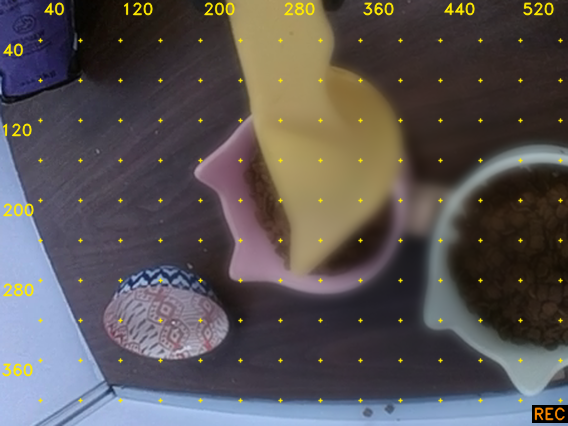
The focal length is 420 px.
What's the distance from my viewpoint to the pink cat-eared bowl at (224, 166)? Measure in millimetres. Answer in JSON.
{"answer_mm": 280}
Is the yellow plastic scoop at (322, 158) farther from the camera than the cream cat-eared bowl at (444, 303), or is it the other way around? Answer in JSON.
{"answer": "cream cat-eared bowl"}
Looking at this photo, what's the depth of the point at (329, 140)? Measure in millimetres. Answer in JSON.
{"answer_mm": 121}
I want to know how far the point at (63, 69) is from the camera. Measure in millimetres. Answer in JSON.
{"answer_mm": 391}
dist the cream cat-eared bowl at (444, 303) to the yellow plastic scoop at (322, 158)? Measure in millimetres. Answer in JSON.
{"answer_mm": 152}
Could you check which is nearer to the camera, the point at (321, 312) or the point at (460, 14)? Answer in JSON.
{"answer": "point at (460, 14)"}
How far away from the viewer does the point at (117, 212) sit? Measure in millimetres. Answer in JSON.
{"answer_mm": 459}
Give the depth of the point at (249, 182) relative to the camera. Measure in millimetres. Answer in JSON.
{"answer_mm": 300}
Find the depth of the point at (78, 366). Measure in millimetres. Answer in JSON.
{"answer_mm": 649}
